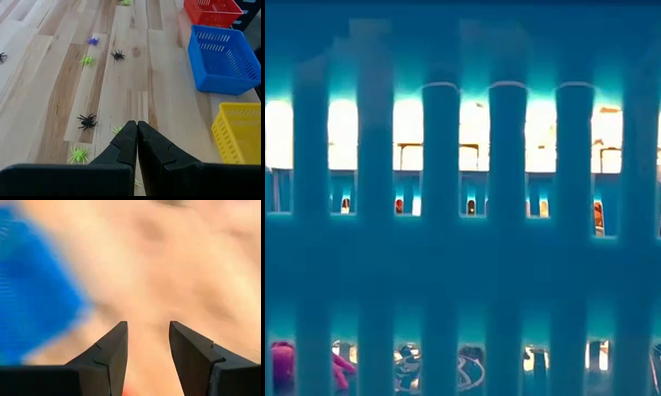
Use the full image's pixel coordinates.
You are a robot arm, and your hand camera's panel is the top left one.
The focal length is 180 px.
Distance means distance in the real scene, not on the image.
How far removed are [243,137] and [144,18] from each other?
377 millimetres

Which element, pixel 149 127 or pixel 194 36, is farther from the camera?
pixel 194 36

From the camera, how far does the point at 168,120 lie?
31.0cm

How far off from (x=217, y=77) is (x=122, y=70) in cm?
17.6

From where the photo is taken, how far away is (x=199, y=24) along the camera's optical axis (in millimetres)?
469

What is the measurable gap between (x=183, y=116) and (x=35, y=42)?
35.3 cm

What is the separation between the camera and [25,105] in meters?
0.292

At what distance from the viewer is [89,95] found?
12.60 inches

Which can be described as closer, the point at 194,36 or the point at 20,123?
the point at 20,123

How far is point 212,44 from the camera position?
42.0 cm

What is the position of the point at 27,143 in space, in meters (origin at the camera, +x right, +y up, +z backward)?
(-0.156, -0.068, -0.256)

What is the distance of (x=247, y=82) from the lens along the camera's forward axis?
1.042ft

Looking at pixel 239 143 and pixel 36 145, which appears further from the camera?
pixel 239 143

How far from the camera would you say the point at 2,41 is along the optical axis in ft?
1.237

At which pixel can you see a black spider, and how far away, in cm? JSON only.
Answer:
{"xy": [87, 121], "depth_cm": 29.0}

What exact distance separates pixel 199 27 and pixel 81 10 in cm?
31.4

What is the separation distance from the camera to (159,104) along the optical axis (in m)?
0.327

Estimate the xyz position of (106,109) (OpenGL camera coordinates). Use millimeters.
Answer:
(-43, -20, -308)
